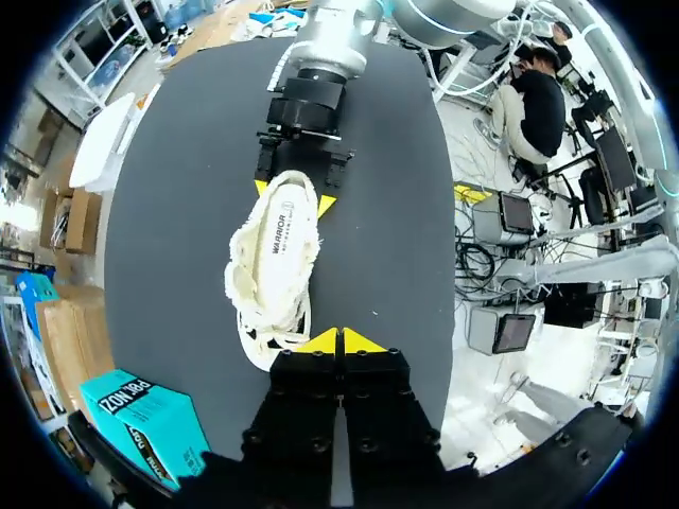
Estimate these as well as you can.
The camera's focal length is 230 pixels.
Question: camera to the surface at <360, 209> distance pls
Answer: Close to 32.7 centimetres.

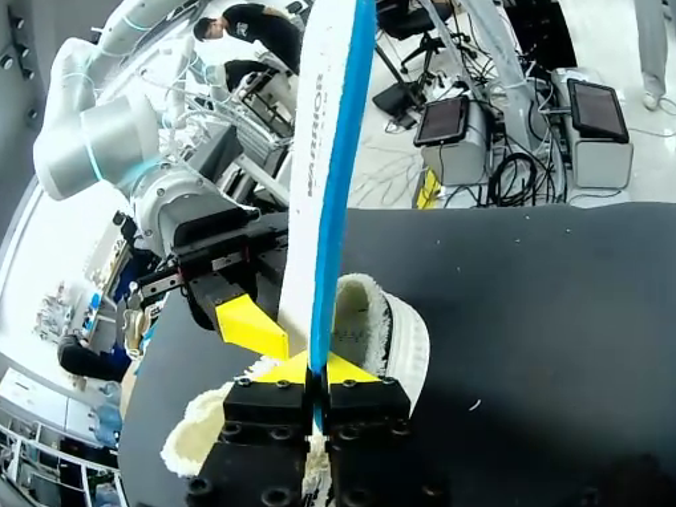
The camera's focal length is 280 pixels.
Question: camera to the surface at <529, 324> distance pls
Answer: Close to 13.3 centimetres.

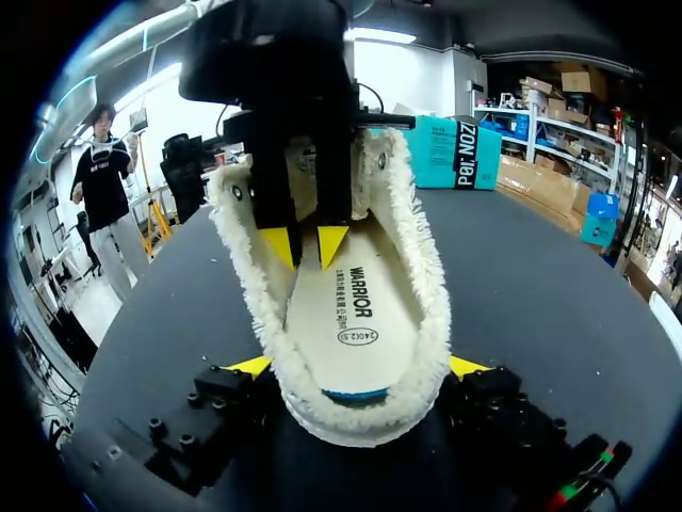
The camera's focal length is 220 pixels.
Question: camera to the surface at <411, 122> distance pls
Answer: Close to 10.4 centimetres.

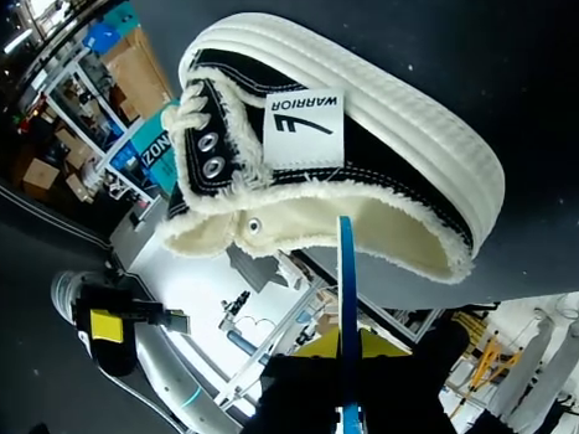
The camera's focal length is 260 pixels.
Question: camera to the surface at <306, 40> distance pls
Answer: Close to 11.6 centimetres.

